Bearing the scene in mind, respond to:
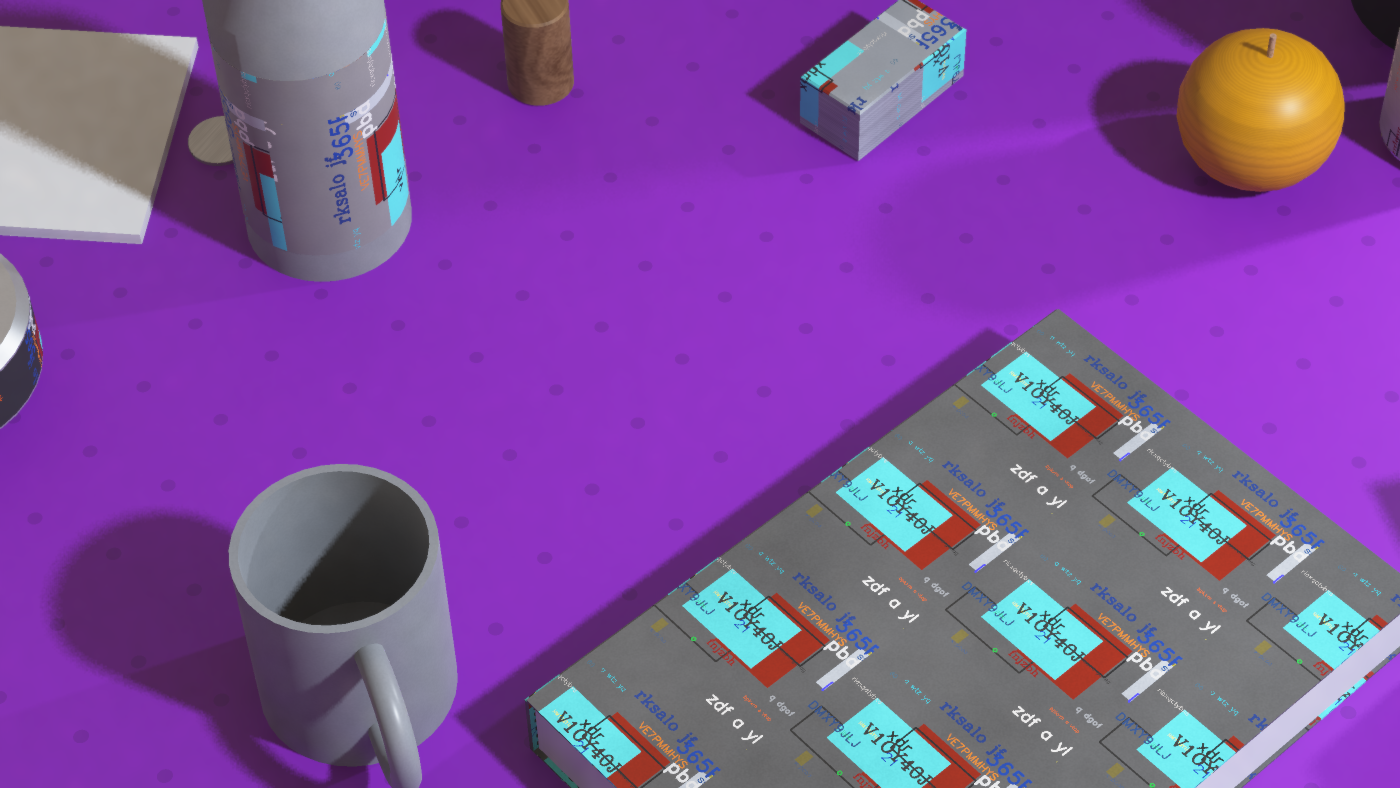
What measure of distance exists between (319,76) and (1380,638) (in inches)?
16.22

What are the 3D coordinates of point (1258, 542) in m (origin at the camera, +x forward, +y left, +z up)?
(1.040, -0.188, -0.050)

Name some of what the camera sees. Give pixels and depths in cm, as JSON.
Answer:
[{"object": "mug", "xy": [343, 575], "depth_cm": 105.1}, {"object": "cylinder", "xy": [538, 50], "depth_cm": 119.4}]

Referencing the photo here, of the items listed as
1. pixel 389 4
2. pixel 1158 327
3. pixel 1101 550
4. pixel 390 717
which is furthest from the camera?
pixel 389 4

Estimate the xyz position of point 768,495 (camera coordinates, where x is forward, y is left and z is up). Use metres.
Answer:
(1.095, -0.024, -0.036)

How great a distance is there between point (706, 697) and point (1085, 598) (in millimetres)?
132

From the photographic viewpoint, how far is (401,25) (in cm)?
124.9

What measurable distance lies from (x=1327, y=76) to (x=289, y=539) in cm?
42.6

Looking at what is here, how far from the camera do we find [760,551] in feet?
3.417

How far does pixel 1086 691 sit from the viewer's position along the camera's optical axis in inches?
39.52

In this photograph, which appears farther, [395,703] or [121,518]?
[121,518]

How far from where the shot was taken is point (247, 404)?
1.125 meters

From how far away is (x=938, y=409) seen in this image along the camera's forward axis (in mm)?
1079

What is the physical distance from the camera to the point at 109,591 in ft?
3.522

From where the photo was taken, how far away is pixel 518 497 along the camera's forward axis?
1.096m

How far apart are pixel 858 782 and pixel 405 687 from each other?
0.150m

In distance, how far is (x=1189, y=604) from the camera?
3.362 ft

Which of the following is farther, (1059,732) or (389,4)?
(389,4)
